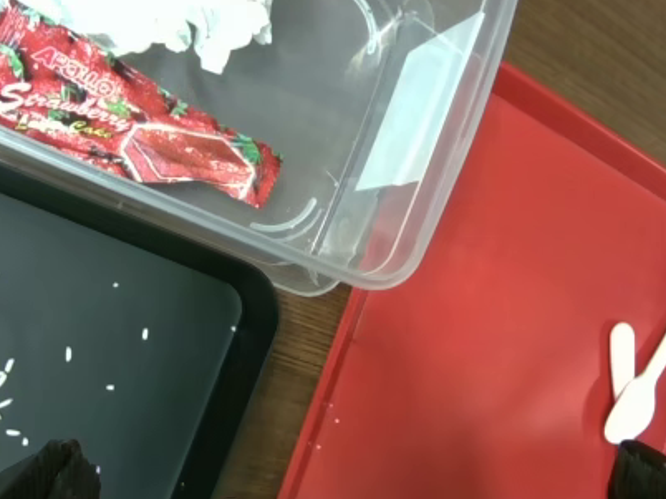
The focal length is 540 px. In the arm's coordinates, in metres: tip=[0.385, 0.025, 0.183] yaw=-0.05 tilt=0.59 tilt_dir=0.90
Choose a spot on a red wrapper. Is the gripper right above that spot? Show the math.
Red wrapper: at (48, 87)
Where the gripper would land: (214, 348)
Error right in the picture ≈ -0.075 m
Error up in the picture ≈ 0.118 m
Picture right, in the arm's axes = (cos(yaw), sin(yaw)) = (cos(-0.05), sin(-0.05)) = (0.999, -0.050)
Picture up, in the arm's axes = (-sin(yaw), cos(yaw)) = (0.050, 0.999)
Move = error right × picture right + error up × picture up = -0.075 × (0.999, -0.050) + 0.118 × (0.050, 0.999) = (-0.069, 0.122) m
Target = tip + move = (0.385, 0.025) + (-0.069, 0.122) = (0.316, 0.147) m
Distance to move = √((-0.069)² + 0.122²) = 0.140 m
Lined up (within 0.02 m)? 0.140 ≥ 0.02, so no
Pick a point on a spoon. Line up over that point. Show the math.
Spoon: at (630, 416)
Where the gripper would land: (214, 348)
Error right in the picture ≈ 0.276 m
Error up in the picture ≈ -0.054 m
Picture right, in the arm's axes = (cos(yaw), sin(yaw)) = (cos(-0.05), sin(-0.05)) = (0.999, -0.050)
Picture up, in the arm's axes = (-sin(yaw), cos(yaw)) = (0.050, 0.999)
Move = error right × picture right + error up × picture up = 0.276 × (0.999, -0.050) + (-0.054) × (0.050, 0.999) = (0.273, -0.068) m
Target = tip + move = (0.385, 0.025) + (0.273, -0.068) = (0.658, -0.043) m
Distance to move = √(0.273² + (-0.068)²) = 0.281 m
Lined up to begin with (within 0.02 m)? 0.281 ≥ 0.02, so no
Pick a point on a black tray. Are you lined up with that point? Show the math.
Black tray: at (63, 246)
Where the gripper would land: (214, 348)
Error right in the picture ≈ -0.069 m
Error up in the picture ≈ 0.050 m
Picture right, in the arm's axes = (cos(yaw), sin(yaw)) = (cos(-0.05), sin(-0.05)) = (0.999, -0.050)
Picture up, in the arm's axes = (-sin(yaw), cos(yaw)) = (0.050, 0.999)
Move = error right × picture right + error up × picture up = -0.069 × (0.999, -0.050) + 0.050 × (0.050, 0.999) = (-0.066, 0.053) m
Target = tip + move = (0.385, 0.025) + (-0.066, 0.053) = (0.319, 0.078) m
Distance to move = √((-0.066)² + 0.053²) = 0.085 m
Lined up (within 0.02 m)? 0.085 ≥ 0.02, so no
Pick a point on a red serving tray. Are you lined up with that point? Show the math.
Red serving tray: at (449, 469)
Where the gripper would land: (214, 348)
Error right in the picture ≈ 0.142 m
Error up in the picture ≈ -0.079 m
Picture right, in the arm's axes = (cos(yaw), sin(yaw)) = (cos(-0.05), sin(-0.05)) = (0.999, -0.050)
Picture up, in the arm's axes = (-sin(yaw), cos(yaw)) = (0.050, 0.999)
Move = error right × picture right + error up × picture up = 0.142 × (0.999, -0.050) + (-0.079) × (0.050, 0.999) = (0.138, -0.086) m
Target = tip + move = (0.385, 0.025) + (0.138, -0.086) = (0.523, -0.061) m
Distance to move = √(0.138² + (-0.086)²) = 0.163 m
Lined up (within 0.02 m)? 0.163 ≥ 0.02, so no
